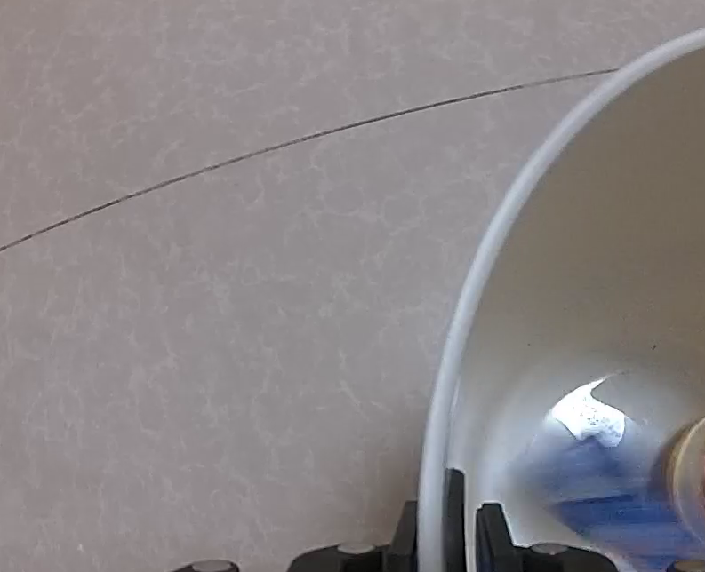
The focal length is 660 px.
the point at (252, 539) distance to camera ... 34.2 centimeters
the point at (452, 19) distance to camera ... 43.3 centimeters
the point at (515, 85) distance to camera ... 41.0 centimeters
the point at (126, 12) distance to camera ... 48.0 centimeters
the point at (562, 28) distance to camera ... 42.2 centimeters
the point at (354, 274) distance to camera ... 38.1 centimeters
true distance the point at (309, 278) to the point at (562, 28) ... 23.7 centimeters
